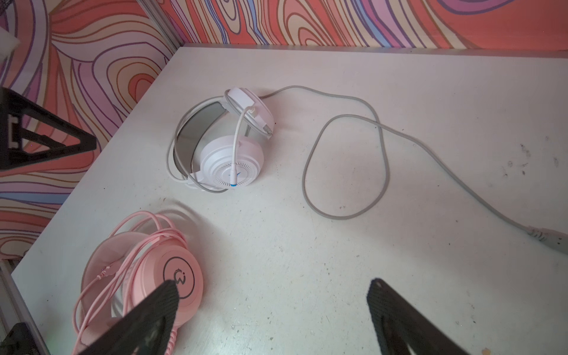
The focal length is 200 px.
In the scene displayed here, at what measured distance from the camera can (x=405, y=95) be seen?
32.9 cm

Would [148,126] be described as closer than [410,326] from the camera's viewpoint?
No

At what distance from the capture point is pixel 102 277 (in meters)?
0.327

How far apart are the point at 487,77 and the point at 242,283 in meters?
0.467

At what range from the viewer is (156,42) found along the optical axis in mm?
644

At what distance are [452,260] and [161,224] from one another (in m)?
0.443

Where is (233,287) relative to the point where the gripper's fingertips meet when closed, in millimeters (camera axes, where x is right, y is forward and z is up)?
(-56, 196, -101)

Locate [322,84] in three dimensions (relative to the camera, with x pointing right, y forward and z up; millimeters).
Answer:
(99, 395, 172)

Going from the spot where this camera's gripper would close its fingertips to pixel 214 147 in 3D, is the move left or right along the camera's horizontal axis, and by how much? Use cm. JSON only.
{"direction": "left", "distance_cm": 7.9}

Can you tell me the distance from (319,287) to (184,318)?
17.2cm

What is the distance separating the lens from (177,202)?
1.272ft

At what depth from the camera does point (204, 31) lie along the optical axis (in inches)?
23.59

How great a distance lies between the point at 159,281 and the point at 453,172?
15.53 inches

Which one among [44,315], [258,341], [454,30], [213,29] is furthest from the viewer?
[213,29]

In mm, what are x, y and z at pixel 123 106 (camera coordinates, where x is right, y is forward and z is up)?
(-462, 615, 203)

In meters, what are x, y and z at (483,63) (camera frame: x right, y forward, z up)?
(0.330, 0.310, 0.165)

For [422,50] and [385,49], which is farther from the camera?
[385,49]

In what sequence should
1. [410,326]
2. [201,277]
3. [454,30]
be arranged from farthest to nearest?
[454,30], [201,277], [410,326]

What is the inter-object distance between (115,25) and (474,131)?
833mm

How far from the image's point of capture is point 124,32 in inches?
22.41

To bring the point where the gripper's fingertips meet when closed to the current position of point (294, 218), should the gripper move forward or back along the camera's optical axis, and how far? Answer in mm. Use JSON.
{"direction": "forward", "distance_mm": 209}

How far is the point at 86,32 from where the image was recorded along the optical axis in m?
0.506

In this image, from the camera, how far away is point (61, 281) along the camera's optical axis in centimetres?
40.0

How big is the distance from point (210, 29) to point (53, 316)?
721mm

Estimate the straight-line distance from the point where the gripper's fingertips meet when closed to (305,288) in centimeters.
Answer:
19.4

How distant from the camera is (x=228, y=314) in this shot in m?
0.277

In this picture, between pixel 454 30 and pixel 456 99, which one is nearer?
pixel 456 99
